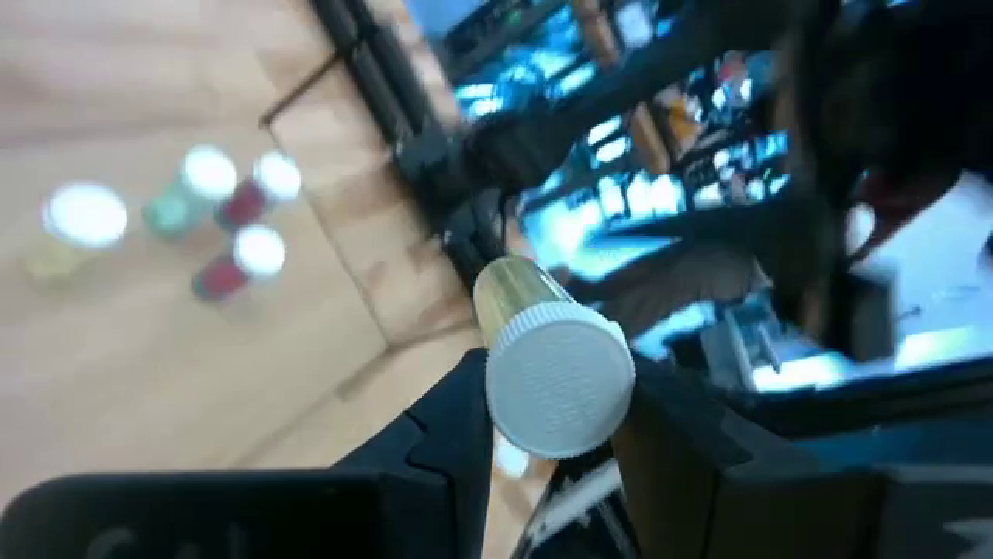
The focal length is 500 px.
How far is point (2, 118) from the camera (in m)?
0.289
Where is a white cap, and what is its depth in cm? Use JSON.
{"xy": [560, 364], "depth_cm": 8.6}
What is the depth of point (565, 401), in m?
0.087
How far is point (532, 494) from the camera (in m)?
0.560
